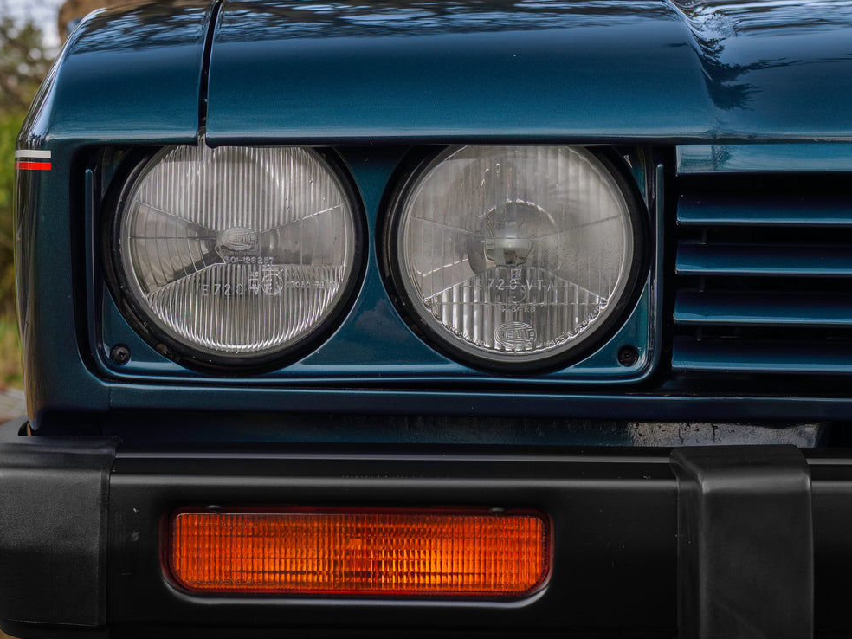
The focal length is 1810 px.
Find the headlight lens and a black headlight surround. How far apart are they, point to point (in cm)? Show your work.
Headlight lens: at (236, 248), depth: about 107.0 cm
Black headlight surround: at (177, 345), depth: about 107.4 cm
Offset in the image plane: about 6.7 cm
Depth offset = 107.4 - 107.0 = 0.4 cm
Total distance = sqrt(offset in the image plane^2 + depth offset^2) = sqrt(6.7^2 + 0.4^2) = 6.7 cm
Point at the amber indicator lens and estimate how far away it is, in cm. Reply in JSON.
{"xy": [361, 553], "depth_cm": 103.9}
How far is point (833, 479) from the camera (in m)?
1.012
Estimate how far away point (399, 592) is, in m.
1.039
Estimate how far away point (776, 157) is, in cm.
104.1
